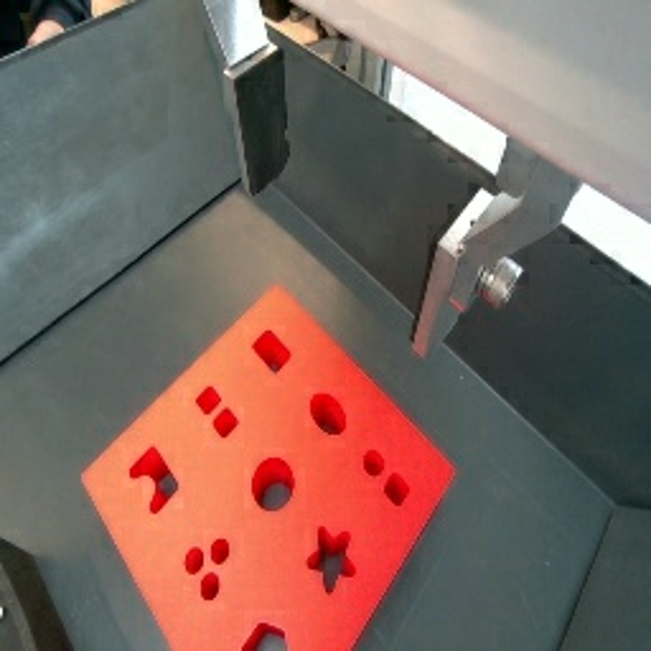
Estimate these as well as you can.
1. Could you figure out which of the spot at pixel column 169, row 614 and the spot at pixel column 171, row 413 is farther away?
The spot at pixel column 171, row 413.
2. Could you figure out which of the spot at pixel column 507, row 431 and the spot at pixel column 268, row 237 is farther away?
The spot at pixel column 268, row 237.
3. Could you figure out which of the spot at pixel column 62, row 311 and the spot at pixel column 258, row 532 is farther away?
The spot at pixel column 62, row 311.
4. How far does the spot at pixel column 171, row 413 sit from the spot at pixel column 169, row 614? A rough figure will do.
Around 12 centimetres.
